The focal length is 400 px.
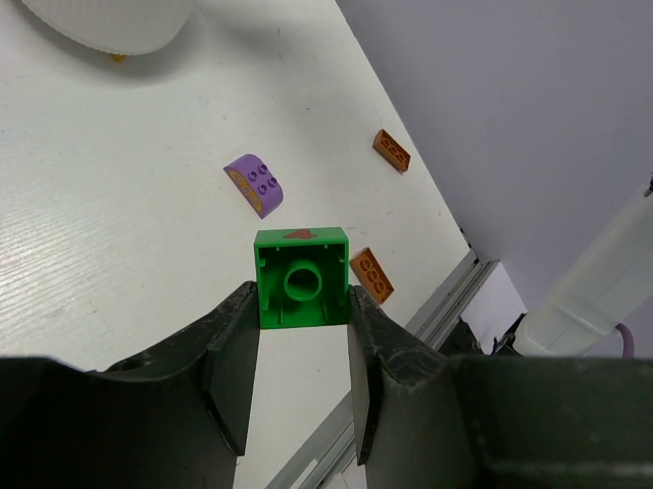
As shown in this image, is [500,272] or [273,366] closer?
[273,366]

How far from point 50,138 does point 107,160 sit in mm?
42

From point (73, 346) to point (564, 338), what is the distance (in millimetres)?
413

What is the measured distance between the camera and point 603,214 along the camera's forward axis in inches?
22.70

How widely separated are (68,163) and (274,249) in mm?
250

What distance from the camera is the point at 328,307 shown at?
0.150 m

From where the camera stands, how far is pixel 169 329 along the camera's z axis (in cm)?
32.3

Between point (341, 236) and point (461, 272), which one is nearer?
point (341, 236)

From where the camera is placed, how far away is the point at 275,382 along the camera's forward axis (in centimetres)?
36.9

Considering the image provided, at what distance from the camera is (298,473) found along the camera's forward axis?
0.360 metres

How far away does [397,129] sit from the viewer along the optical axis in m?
0.626

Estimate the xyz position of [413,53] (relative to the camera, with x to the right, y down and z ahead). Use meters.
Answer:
(0.152, -0.313, 0.639)

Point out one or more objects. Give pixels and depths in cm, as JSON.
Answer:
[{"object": "green brick", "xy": [301, 277], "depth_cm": 15.0}, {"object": "table", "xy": [122, 204], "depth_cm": 32.7}]

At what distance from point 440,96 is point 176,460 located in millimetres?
677

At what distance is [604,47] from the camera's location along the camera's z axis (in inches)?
19.68

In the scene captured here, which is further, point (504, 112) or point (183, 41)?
point (504, 112)

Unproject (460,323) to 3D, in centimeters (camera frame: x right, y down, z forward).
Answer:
(20.2, 10.7, 56.9)

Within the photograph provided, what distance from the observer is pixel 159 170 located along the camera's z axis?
14.02 inches
